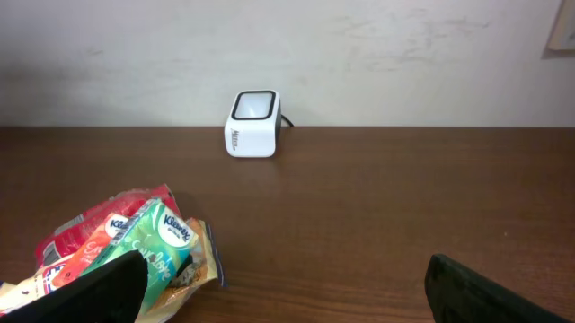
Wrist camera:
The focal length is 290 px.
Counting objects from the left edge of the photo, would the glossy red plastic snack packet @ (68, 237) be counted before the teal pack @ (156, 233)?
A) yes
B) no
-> A) yes
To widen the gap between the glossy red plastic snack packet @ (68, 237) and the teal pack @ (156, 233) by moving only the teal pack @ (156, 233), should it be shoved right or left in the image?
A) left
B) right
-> B) right
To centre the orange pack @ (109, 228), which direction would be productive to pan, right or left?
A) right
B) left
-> B) left
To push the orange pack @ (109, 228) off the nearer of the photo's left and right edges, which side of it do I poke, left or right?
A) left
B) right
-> B) right
